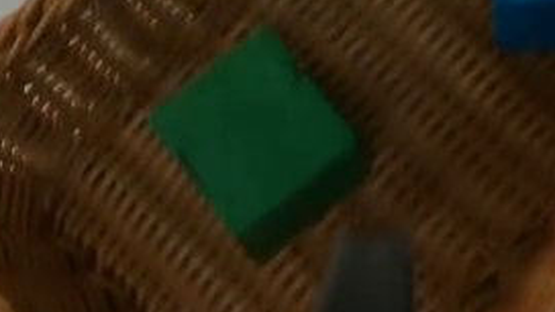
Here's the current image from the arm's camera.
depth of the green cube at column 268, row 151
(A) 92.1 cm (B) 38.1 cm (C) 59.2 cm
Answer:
B
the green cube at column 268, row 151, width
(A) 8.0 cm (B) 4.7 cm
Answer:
B
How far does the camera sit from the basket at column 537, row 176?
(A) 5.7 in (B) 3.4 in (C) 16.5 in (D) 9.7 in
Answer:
C
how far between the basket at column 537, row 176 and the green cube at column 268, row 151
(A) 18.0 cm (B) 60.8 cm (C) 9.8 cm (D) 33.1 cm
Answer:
C
